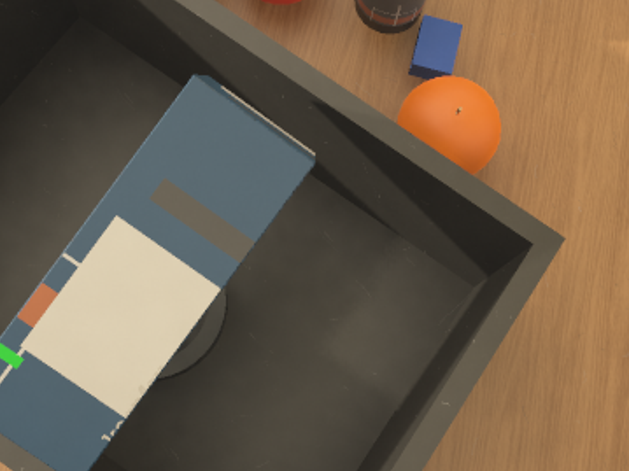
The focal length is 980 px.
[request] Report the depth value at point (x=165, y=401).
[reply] 26.7 in
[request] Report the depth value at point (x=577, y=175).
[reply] 28.5 in
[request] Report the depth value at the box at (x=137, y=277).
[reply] 19.2 in
